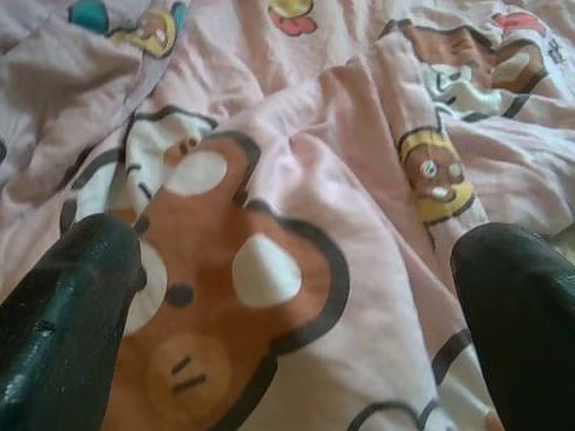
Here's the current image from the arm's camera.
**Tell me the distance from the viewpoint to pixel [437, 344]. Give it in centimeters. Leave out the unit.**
31.7

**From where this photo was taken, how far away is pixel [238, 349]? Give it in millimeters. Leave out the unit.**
248

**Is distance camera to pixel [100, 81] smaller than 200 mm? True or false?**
false

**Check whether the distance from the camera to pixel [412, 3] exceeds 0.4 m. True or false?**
true

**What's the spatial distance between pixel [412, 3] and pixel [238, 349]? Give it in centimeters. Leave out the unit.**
51.2

